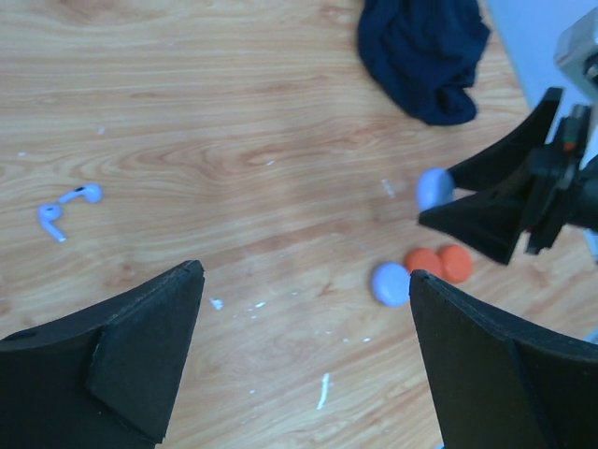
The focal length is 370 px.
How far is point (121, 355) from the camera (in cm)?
8.7
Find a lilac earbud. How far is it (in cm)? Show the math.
Location: (49, 212)
Edge pixels: (48, 204), (53, 237)
Size in pixels = √((53 − 48)² + (237 − 204)²) = 33 px
True size ≈ 2.7 cm
Distance = focal length × true size ÷ size in pixels = 370 × 2.7 ÷ 33 = 30.3 cm
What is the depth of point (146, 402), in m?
0.10
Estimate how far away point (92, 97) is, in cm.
33.7
